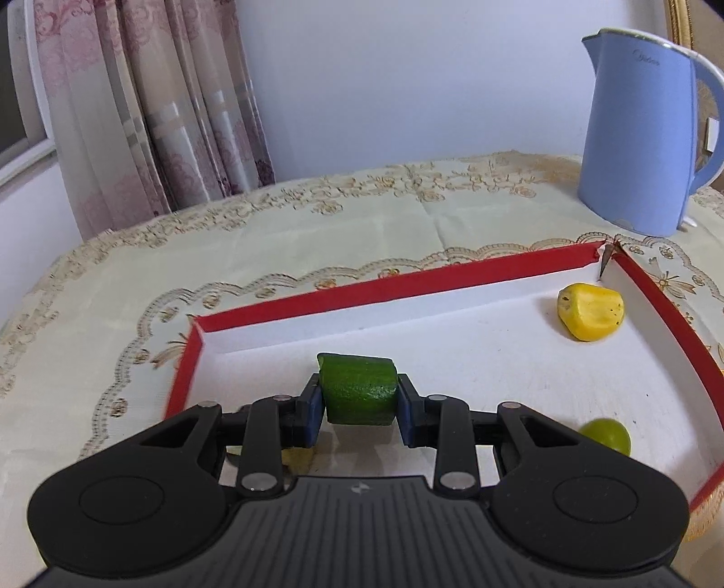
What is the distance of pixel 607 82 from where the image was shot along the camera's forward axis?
0.764 feet

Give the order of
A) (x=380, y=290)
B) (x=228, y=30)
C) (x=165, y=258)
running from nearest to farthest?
(x=380, y=290), (x=165, y=258), (x=228, y=30)

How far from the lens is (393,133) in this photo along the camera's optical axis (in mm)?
1001

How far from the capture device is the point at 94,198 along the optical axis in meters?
0.579

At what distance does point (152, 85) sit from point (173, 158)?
0.198 metres

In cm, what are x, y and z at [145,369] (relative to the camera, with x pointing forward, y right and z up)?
(22.9, -17.2, -5.5)

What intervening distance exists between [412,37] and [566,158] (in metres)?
0.664

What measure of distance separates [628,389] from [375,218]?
0.286 metres

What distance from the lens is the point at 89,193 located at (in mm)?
570

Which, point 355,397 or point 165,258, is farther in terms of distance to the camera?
point 165,258

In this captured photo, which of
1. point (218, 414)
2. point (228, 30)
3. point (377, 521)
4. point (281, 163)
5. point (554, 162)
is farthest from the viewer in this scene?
point (281, 163)

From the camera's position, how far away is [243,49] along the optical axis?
86.9cm

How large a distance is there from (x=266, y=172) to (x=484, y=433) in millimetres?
1200

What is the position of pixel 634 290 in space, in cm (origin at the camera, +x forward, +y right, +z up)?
(18.8, 20.2, 0.8)

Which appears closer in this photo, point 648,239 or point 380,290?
point 380,290

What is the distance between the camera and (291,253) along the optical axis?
1.058ft

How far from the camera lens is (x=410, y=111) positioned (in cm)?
94.1

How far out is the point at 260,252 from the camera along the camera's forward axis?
33.2 cm

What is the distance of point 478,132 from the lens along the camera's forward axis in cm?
93.8

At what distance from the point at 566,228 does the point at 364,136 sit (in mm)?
891

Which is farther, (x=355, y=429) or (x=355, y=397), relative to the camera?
(x=355, y=429)

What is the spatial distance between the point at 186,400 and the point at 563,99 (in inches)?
47.59

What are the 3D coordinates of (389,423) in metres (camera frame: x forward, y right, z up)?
(0.136, 0.013, -0.052)
